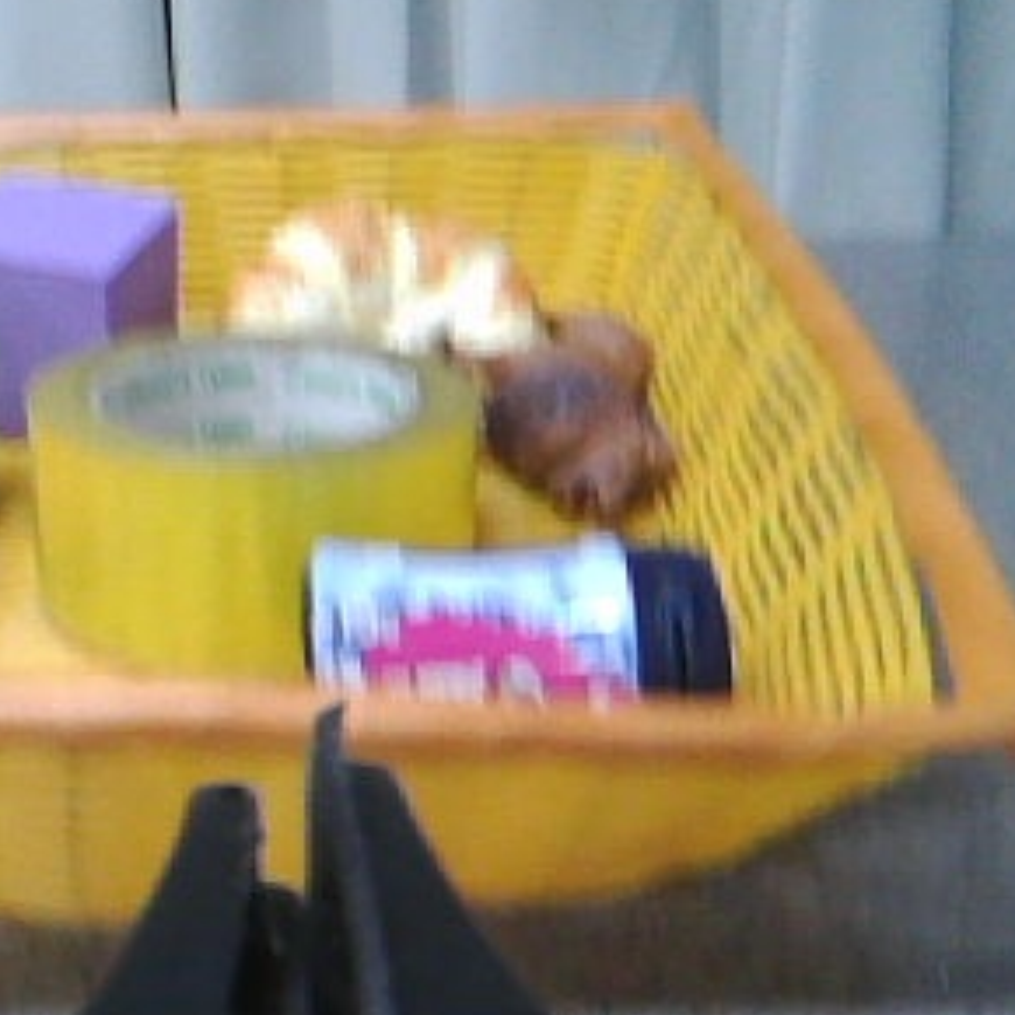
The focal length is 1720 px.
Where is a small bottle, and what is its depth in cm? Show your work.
Location: (600, 617)
Opposite edges: (309, 619), (726, 619)
Apparent size = 726 - 309 = 417 px
Actual size ≈ 7.6 cm
Distance from the camera = focal length · actual size / apparent size = 1720 · 7.6 / 417 = 31.3 cm
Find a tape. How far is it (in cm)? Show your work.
Location: (194, 460)
Opposite edges: (36, 507), (474, 507)
Apparent size = 474 - 36 = 438 px
Actual size ≈ 10.2 cm
Distance from the camera = focal length · actual size / apparent size = 1720 · 10.2 / 438 = 40.1 cm
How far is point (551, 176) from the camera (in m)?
0.610
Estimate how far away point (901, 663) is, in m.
0.299
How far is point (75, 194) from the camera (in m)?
0.540
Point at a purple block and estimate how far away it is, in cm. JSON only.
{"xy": [47, 260], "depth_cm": 49.1}
